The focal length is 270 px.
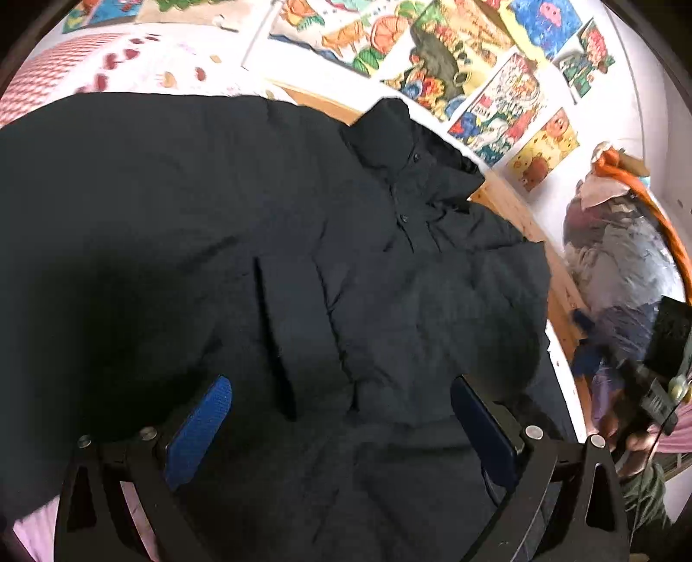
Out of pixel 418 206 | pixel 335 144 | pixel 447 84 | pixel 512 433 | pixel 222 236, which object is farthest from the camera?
pixel 447 84

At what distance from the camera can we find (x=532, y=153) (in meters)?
0.671

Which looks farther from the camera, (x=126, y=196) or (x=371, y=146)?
(x=371, y=146)

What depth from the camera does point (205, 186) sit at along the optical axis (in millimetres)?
138

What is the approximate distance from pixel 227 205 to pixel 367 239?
0.426 ft

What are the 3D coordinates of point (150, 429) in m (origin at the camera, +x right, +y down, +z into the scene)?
(-0.062, 0.042, 0.061)

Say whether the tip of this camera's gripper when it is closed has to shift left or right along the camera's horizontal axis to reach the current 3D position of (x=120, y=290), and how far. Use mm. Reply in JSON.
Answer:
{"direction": "left", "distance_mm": 104}

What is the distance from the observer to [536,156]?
2.237 feet

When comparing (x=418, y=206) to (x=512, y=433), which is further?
(x=418, y=206)

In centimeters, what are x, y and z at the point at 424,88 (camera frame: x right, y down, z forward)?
(20.6, -52.6, 49.4)

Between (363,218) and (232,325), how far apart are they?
16.1 cm

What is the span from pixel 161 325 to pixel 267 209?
0.106 metres

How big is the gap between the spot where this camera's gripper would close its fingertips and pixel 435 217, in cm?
29.8

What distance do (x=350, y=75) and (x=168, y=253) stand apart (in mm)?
587

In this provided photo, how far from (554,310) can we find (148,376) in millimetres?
742

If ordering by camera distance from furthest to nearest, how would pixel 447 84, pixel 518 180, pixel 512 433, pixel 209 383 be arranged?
pixel 518 180 → pixel 447 84 → pixel 209 383 → pixel 512 433

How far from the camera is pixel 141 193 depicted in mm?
104

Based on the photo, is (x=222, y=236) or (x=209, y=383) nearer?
(x=209, y=383)

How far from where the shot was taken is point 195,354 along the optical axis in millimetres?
116

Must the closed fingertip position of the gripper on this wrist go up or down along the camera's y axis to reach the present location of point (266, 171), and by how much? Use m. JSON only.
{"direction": "up", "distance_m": 0.129}

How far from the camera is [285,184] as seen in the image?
189 millimetres

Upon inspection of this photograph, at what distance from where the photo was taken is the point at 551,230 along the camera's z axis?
0.642m

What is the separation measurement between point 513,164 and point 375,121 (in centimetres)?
77.5

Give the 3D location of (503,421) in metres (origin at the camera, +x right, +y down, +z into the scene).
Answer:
(0.056, 0.043, 0.074)

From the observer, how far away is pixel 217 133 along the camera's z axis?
15.5cm

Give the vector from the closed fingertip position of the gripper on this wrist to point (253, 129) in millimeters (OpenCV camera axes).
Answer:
(-75, -176, 50)

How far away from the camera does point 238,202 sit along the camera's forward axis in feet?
0.514
